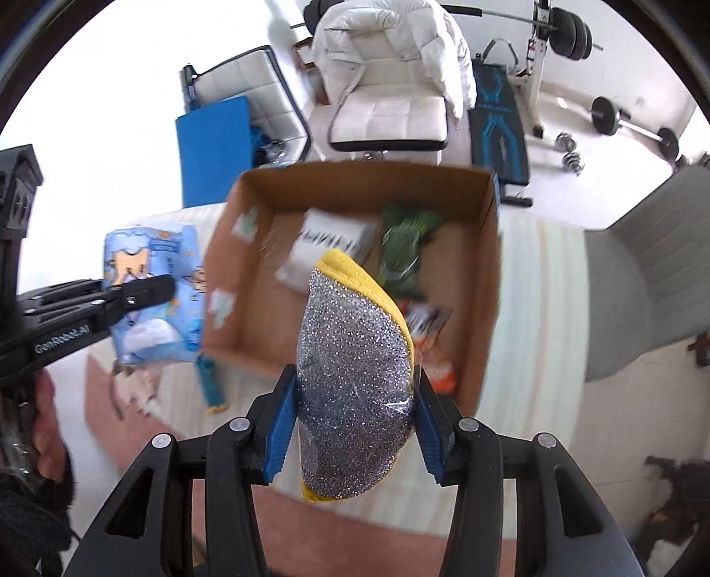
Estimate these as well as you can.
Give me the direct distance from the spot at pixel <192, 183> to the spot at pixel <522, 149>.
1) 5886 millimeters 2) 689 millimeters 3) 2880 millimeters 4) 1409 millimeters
4
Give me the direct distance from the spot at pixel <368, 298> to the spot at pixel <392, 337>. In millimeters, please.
17 millimeters
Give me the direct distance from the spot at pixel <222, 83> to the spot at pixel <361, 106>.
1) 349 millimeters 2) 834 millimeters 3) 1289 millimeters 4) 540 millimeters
4
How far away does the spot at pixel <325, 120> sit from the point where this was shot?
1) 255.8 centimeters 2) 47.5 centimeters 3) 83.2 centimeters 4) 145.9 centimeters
4
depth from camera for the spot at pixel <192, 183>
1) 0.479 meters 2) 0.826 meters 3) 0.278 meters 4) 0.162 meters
2
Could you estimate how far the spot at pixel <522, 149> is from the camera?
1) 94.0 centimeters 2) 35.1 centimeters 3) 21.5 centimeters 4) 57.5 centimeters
1
